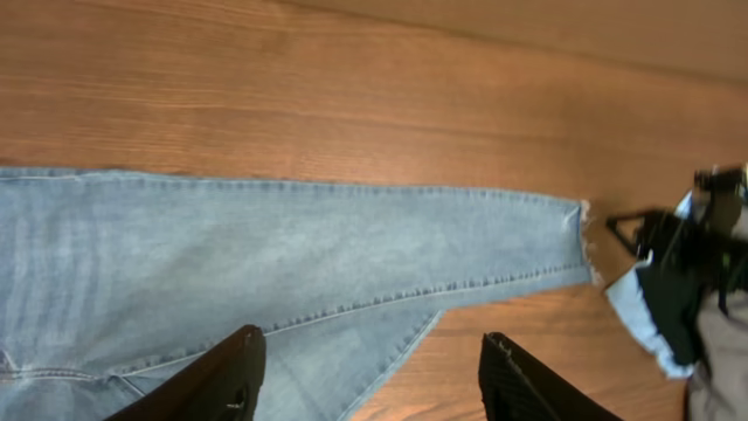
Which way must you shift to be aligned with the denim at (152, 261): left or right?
left
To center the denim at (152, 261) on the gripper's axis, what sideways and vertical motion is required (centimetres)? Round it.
left 25cm, down 17cm
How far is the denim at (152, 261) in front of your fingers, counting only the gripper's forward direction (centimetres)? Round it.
29cm
